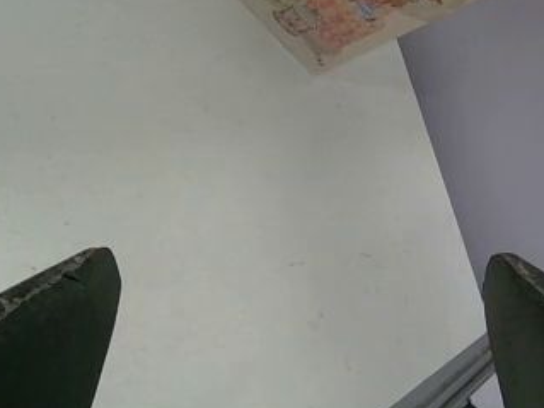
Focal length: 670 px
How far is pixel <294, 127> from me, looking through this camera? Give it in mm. 636mm.
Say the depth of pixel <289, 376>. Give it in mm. 535mm.
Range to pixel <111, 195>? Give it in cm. 45.6cm.
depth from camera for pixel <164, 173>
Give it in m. 0.497m.
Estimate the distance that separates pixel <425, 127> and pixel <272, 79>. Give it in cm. 30.7cm.
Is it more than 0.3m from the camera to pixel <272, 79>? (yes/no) Yes.
